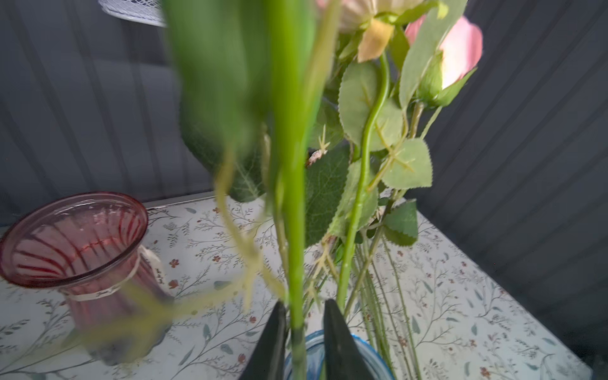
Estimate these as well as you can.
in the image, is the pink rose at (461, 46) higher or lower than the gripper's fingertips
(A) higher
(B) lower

A

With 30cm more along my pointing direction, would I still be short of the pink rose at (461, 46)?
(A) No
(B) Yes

A

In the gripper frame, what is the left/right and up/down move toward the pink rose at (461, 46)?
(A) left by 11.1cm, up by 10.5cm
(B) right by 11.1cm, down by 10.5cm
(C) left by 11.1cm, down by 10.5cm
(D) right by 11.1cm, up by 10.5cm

D

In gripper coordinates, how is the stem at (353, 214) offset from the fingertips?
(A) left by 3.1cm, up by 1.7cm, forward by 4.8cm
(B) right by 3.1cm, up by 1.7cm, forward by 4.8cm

B

